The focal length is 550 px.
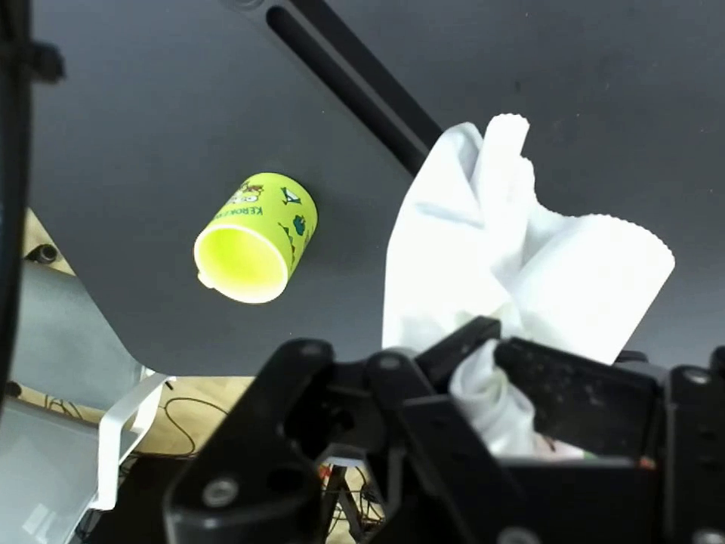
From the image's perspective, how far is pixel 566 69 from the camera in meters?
0.42

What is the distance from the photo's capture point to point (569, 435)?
0.331 ft

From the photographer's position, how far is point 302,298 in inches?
25.33

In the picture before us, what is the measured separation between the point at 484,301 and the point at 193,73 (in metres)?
0.43

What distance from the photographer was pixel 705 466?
0.08 m

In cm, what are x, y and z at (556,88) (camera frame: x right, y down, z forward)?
(15.3, -14.6, 43.3)

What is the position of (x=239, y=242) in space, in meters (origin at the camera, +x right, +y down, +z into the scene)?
(-0.117, -0.028, 0.533)

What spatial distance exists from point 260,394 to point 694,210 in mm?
477

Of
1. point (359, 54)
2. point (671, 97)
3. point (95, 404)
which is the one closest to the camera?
point (359, 54)

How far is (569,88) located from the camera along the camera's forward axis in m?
0.43

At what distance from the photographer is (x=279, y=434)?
98 millimetres

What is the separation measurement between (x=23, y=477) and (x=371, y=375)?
1.71 meters

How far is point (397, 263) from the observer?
0.553 ft

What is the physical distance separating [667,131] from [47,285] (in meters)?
1.30

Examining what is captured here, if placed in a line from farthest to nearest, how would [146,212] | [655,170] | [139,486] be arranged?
1. [139,486]
2. [146,212]
3. [655,170]

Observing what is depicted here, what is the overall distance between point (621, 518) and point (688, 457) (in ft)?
0.05

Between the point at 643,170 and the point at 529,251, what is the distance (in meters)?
0.35

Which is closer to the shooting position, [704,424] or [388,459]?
[704,424]

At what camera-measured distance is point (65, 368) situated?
145.2cm

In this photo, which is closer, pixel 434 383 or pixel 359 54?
pixel 434 383

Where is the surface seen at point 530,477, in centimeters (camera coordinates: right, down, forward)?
(2.6, 3.2, 8.5)

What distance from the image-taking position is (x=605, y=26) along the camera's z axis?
1.308 feet
